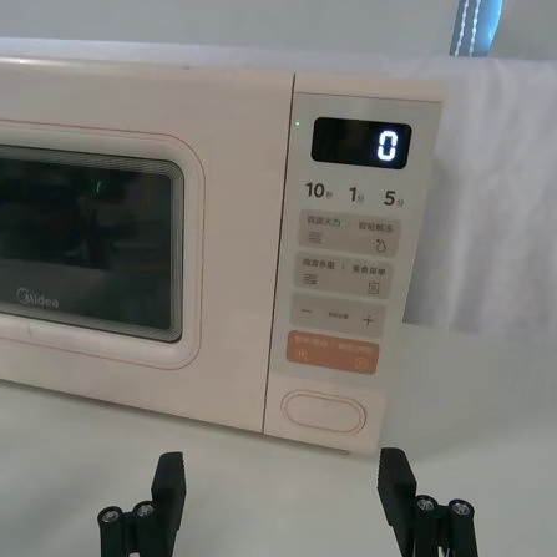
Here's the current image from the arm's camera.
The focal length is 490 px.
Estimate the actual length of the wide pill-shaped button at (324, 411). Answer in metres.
Approximately 0.058 m.

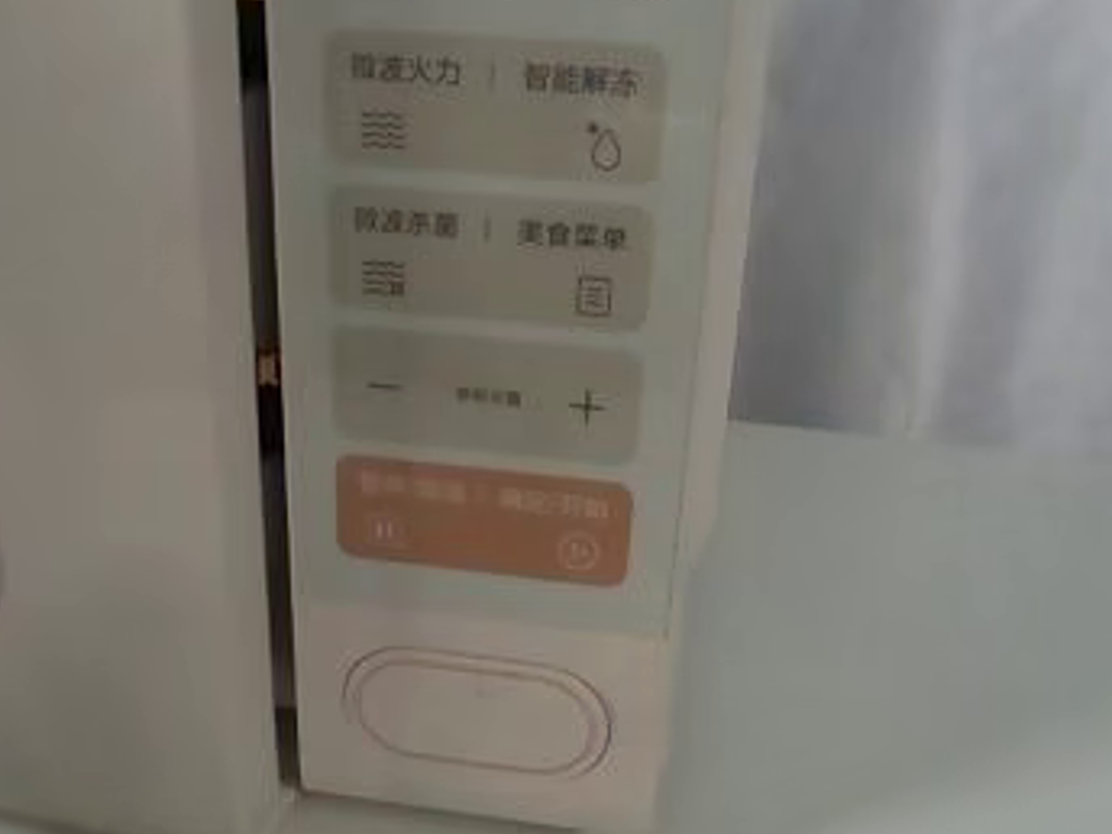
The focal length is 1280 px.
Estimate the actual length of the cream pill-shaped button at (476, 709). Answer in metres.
Approximately 0.057 m.

